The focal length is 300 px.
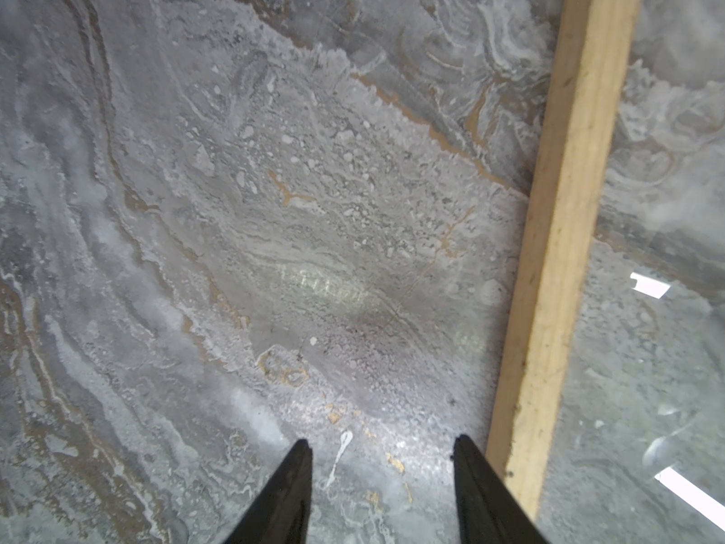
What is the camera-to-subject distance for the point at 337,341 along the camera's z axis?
5.12 inches

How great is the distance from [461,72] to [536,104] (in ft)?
0.100

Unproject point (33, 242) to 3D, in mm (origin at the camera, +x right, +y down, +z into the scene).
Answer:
(-140, -12, 140)

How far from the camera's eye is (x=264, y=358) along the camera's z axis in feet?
0.440

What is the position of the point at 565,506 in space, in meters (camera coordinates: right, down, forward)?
(0.090, 0.097, 0.127)

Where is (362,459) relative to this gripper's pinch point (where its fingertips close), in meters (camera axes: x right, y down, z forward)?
(-0.005, 0.025, 0.042)

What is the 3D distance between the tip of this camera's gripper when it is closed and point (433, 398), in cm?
4.4

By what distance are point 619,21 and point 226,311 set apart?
0.167 metres

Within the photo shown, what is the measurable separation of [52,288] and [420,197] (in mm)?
163

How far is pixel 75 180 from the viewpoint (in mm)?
135

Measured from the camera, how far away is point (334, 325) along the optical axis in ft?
0.424

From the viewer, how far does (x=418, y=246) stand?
12.2cm

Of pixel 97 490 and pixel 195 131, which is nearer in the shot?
pixel 195 131

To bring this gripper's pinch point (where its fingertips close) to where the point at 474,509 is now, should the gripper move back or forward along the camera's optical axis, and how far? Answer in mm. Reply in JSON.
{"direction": "back", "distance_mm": 22}

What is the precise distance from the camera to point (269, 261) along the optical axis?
0.425ft

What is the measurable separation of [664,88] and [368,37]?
110 mm

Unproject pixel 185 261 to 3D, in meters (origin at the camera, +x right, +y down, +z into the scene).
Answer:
(-0.074, -0.004, 0.133)

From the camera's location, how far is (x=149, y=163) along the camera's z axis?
0.131m

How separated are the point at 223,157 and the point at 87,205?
0.202ft

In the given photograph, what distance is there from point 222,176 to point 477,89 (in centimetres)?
10.4

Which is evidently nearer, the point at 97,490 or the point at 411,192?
the point at 411,192

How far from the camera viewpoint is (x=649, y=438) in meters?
0.120

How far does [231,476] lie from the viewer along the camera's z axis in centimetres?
14.2

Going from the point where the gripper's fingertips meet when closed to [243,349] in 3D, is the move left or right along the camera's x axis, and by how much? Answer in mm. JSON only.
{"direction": "left", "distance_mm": 57}
